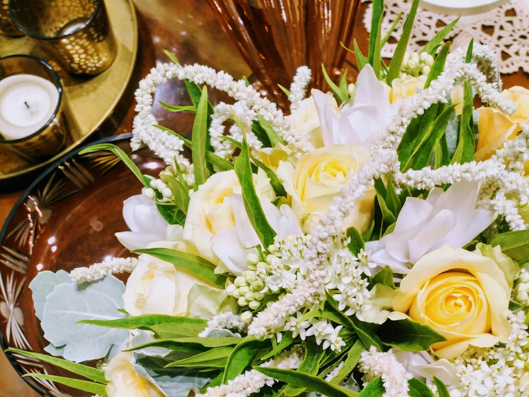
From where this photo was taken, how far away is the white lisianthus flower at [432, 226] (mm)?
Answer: about 361 mm
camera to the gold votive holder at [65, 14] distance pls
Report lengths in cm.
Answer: about 63 cm
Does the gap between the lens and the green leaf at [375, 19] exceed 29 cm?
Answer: yes
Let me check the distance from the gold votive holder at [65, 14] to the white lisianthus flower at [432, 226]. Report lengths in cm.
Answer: about 41 cm
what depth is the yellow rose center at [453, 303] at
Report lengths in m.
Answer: about 0.36 m
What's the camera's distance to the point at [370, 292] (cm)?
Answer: about 38 cm
